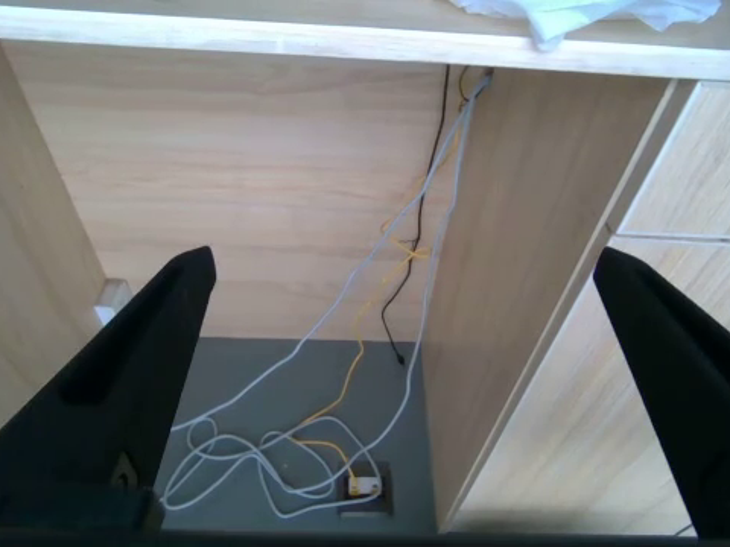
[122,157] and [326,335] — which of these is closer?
[122,157]

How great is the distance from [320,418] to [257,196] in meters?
0.50

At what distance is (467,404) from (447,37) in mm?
630

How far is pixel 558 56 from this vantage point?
0.988 ft

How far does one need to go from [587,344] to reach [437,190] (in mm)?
497

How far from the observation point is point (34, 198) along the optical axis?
34.35 inches

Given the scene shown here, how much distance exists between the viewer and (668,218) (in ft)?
1.27

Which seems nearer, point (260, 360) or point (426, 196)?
point (426, 196)

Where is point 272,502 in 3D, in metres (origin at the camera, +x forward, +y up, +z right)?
(1.027, -0.460, -0.183)

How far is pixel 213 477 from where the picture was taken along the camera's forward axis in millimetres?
1052

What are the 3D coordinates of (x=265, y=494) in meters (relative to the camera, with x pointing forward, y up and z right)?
(1.037, -0.449, -0.200)

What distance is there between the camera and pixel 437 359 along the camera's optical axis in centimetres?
105.3

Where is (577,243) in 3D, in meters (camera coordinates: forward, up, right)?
(0.464, 0.026, 0.193)

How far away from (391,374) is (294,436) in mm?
264

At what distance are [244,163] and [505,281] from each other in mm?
522

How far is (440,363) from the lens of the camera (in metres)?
1.02

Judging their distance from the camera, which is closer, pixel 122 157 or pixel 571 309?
pixel 571 309

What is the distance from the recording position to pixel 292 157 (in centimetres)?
91.5

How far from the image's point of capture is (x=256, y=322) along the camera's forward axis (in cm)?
122.9

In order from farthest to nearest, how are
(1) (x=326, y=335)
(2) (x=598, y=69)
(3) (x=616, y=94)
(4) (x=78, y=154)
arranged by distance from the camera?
(1) (x=326, y=335) > (4) (x=78, y=154) > (3) (x=616, y=94) > (2) (x=598, y=69)

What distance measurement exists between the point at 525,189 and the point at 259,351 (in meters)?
0.83

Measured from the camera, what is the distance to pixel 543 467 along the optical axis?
2.352 ft

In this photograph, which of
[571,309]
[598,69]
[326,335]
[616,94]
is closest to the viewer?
[598,69]
